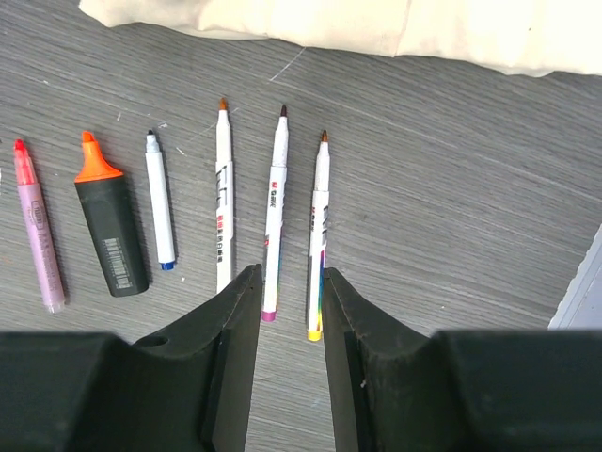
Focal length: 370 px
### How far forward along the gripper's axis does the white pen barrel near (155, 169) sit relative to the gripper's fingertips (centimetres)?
Roughly 8.5 cm

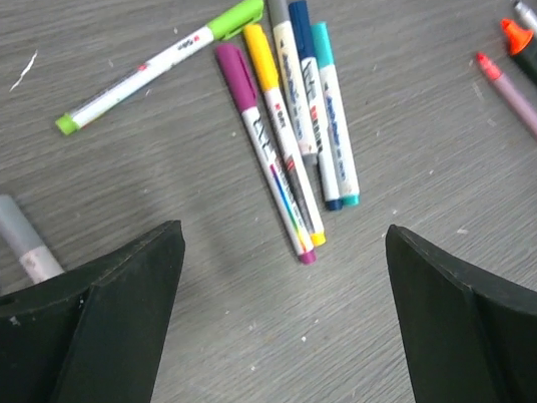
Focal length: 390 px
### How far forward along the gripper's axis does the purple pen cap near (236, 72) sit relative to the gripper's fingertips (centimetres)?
Roughly 12.0 cm

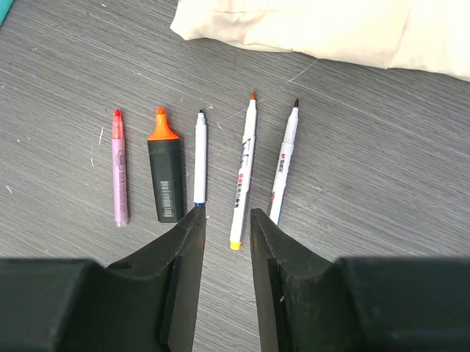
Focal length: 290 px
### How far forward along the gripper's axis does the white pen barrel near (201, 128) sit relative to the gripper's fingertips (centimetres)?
Roughly 10.6 cm

